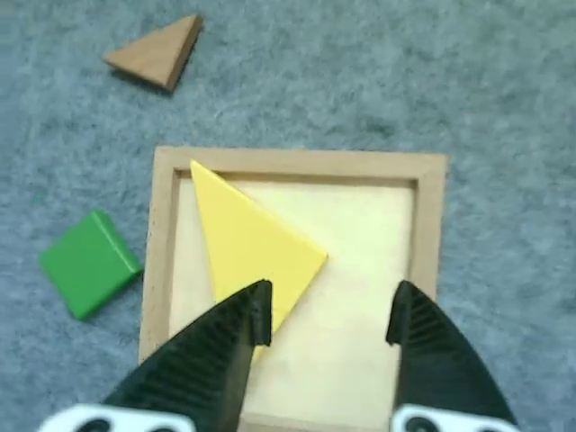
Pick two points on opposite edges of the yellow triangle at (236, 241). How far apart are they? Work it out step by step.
Actual span: about 3.6 cm
Opposite edges: (211, 278), (261, 207)
Span in pixels = sqrt((261 - 211)^2 + (278 - 207)^2) = 87 px
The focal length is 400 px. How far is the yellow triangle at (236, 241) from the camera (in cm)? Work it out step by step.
Depth = focal length * actual span / span in pixels = 400 * 3.6 / 87 = 16.6 cm
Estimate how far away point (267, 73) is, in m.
0.18
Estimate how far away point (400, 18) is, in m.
0.17
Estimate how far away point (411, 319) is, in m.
0.11
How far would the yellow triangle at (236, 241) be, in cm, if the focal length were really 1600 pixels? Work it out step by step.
Depth = focal length * actual span / span in pixels = 1600 * 3.6 / 87 = 66.2 cm
